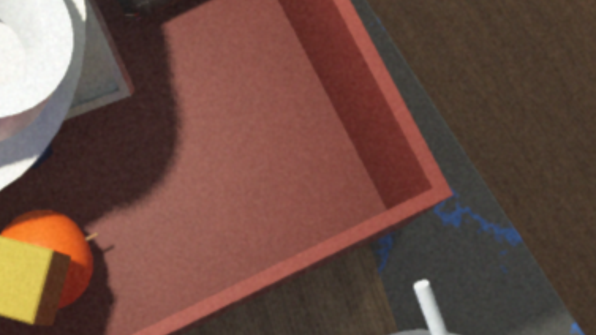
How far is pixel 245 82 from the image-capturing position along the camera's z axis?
84.4 centimetres

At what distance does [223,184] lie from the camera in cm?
83.4

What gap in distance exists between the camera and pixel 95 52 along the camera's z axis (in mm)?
765

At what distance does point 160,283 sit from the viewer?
0.823 metres

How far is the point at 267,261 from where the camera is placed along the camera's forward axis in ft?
2.712

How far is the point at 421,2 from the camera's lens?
70.54 inches

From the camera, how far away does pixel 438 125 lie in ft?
2.775

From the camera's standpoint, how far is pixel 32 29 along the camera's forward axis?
0.661 m

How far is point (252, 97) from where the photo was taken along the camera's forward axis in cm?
84.3
